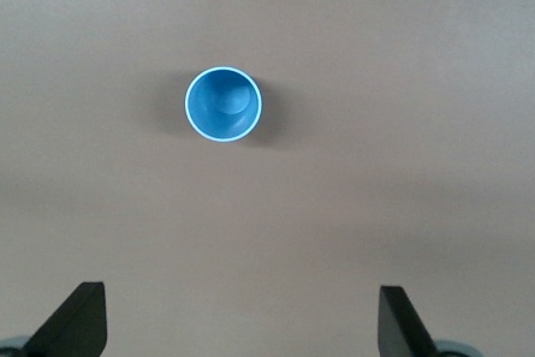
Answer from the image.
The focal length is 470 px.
fingertip distance (the cup at pixel column 223, row 103): 431 mm.
